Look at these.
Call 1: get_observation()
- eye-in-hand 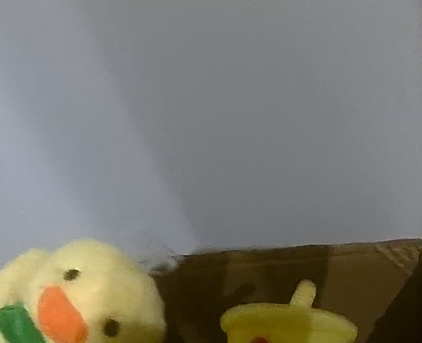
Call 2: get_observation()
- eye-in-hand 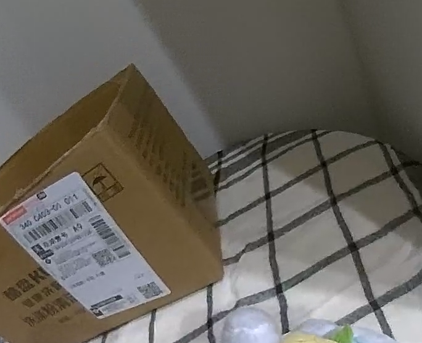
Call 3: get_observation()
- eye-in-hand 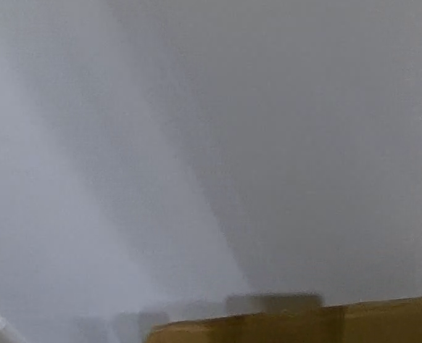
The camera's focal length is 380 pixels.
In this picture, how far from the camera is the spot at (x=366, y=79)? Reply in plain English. Somewhere near 20.7 centimeters.
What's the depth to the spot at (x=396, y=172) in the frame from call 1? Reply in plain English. Approximately 19.5 centimeters.
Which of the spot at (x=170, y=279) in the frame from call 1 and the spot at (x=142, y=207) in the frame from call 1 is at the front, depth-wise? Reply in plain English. The spot at (x=170, y=279) in the frame from call 1 sits closer.
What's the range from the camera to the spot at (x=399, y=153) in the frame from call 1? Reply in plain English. About 18.8 centimeters from the camera.
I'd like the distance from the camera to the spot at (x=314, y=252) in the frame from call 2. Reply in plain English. 25.3 centimeters or so.
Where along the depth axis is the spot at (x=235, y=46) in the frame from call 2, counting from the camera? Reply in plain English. Maybe 38.5 centimeters.
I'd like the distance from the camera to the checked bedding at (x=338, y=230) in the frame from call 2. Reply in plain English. Roughly 25.7 centimeters from the viewpoint.
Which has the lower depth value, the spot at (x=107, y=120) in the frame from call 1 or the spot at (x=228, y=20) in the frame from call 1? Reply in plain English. The spot at (x=228, y=20) in the frame from call 1, by the look of it.
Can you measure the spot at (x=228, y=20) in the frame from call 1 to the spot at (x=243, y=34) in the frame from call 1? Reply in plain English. Roughly 1.0 centimeters.
